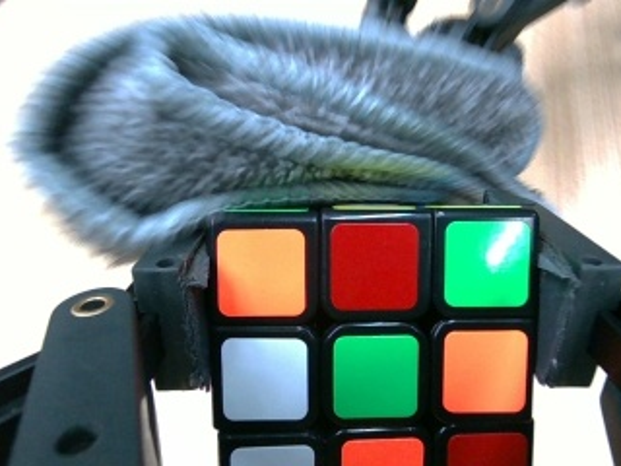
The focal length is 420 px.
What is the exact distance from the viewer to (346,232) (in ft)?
0.266

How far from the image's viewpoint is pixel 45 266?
25.2cm

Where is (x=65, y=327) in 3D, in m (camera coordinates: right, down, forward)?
(-0.038, 0.015, 0.067)

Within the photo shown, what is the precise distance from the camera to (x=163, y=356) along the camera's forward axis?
0.256ft

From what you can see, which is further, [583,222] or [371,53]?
[583,222]

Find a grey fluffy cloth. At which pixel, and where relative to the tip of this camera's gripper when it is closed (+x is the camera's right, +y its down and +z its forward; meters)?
(280, 125), offset (-0.023, -0.028, -0.011)

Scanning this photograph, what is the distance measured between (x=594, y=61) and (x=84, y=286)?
325 millimetres

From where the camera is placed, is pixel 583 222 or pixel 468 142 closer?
pixel 468 142

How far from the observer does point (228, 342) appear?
84mm

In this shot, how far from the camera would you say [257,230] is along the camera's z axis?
82mm

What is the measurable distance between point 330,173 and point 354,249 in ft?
0.098

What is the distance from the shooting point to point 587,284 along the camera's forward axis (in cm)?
7.0

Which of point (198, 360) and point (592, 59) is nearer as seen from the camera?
point (198, 360)

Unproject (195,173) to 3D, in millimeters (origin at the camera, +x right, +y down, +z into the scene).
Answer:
(-27, -14, 100)

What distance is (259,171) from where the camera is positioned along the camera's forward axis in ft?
0.336

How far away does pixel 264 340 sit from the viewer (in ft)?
0.273

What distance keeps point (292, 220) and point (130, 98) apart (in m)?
0.045
